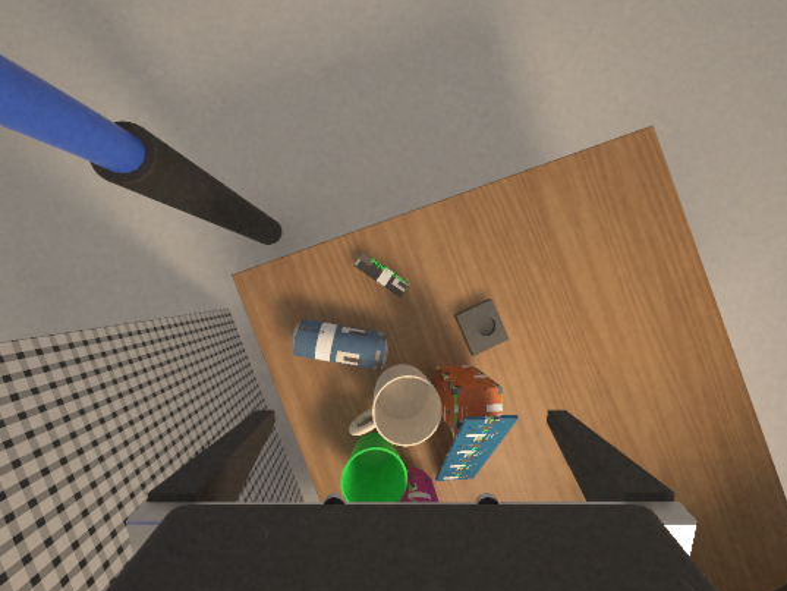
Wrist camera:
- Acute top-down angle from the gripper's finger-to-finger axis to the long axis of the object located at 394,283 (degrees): 34
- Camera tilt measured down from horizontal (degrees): 86
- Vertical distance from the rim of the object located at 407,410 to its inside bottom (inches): 3
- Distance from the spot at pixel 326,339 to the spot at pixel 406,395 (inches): 6
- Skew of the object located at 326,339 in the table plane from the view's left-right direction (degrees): 11
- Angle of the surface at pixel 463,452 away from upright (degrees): 44
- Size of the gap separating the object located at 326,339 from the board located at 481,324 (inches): 4
